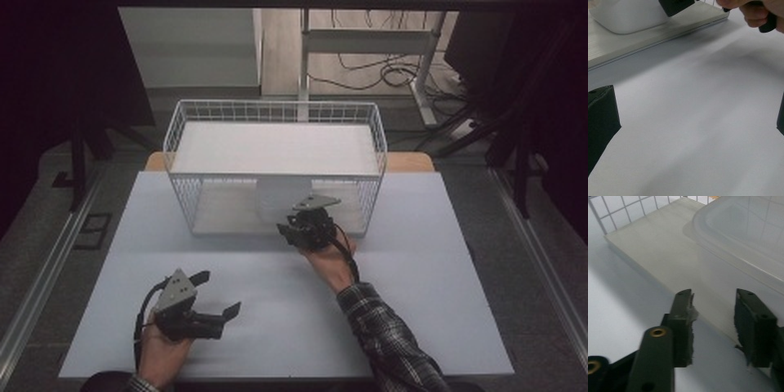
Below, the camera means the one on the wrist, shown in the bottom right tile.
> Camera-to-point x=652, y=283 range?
~20.8 cm.
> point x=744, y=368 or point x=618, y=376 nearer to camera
Point x=618, y=376.
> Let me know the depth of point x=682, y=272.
~19.4 cm.
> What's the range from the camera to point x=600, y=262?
~23.9 cm.
